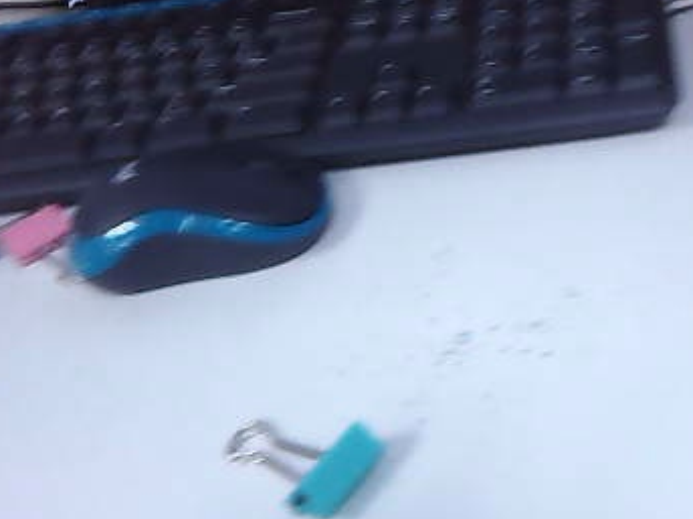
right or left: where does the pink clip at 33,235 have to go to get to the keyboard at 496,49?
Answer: right
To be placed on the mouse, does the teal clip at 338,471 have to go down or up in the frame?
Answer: up
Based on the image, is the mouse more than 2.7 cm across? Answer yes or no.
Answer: Yes
